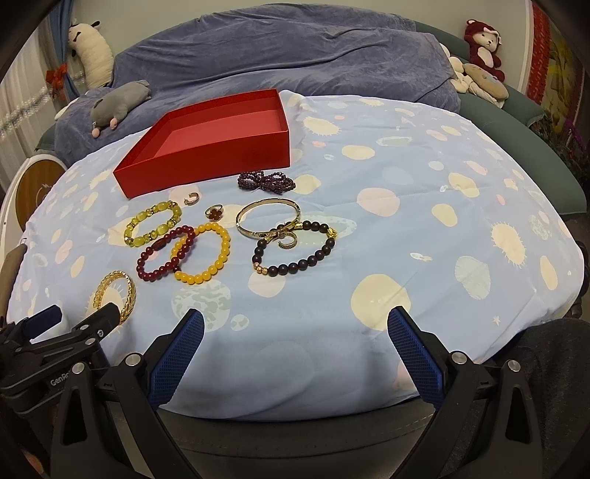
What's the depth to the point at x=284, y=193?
24.1 cm

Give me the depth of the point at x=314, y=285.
17.2 cm

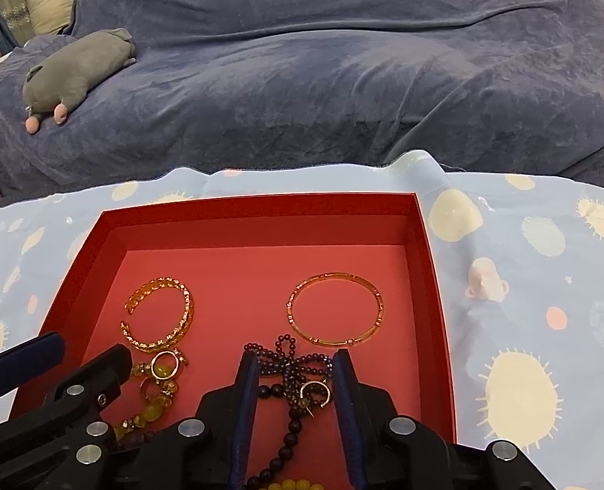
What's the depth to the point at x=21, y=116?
75.5 cm

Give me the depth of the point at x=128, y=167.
79.2 cm

